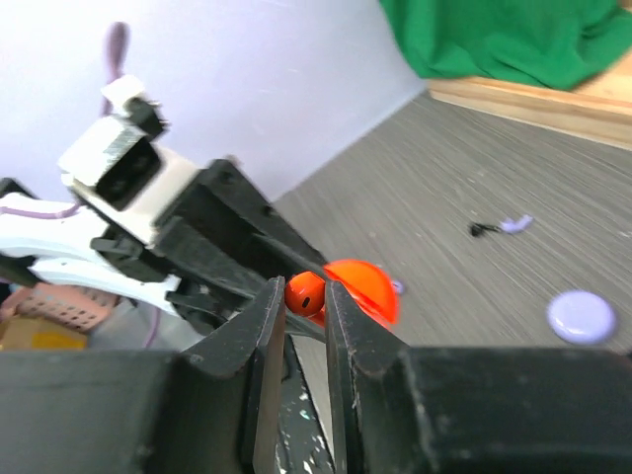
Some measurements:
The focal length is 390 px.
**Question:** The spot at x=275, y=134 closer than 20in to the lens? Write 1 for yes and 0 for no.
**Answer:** 0

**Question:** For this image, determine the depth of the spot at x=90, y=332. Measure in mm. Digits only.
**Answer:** 819

